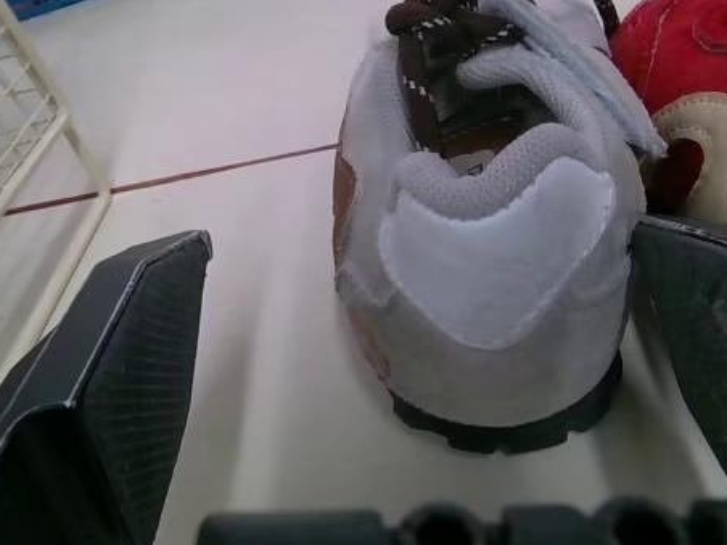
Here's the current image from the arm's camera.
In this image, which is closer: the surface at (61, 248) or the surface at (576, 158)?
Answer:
the surface at (576, 158)
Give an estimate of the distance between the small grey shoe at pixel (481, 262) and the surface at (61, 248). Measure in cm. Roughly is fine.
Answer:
15 cm
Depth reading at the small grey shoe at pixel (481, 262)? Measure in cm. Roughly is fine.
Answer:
9 cm
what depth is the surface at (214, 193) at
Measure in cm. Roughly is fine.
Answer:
19 cm
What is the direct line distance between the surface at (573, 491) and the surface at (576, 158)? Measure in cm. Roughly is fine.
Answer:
5 cm
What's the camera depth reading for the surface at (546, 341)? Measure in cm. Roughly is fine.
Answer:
10 cm
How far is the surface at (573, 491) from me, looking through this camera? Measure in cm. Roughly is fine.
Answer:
10 cm
